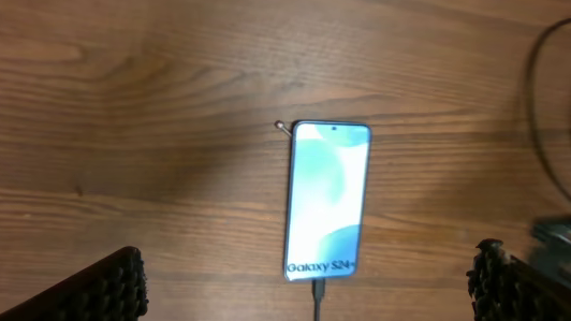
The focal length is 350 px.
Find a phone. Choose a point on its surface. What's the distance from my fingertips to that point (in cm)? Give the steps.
Where the fingertips would meet: pixel (294, 267), depth ≈ 9.5 cm
Phone: pixel (332, 143), depth ≈ 32.6 cm
Forward = object depth - fingertip depth = 32.6 - 9.5 = 23.1 cm
Right of the fingertips ≈ 3.2 cm
Down from the fingertips ≈ -3.4 cm
Distance = sqrt(forward^2 + right^2 + down^2) = sqrt(23.1^2 + 3.2^2 + (-3.4)^2) = 23.6 cm
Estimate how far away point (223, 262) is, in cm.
33.6
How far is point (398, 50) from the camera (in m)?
0.334
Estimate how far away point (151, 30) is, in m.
0.287
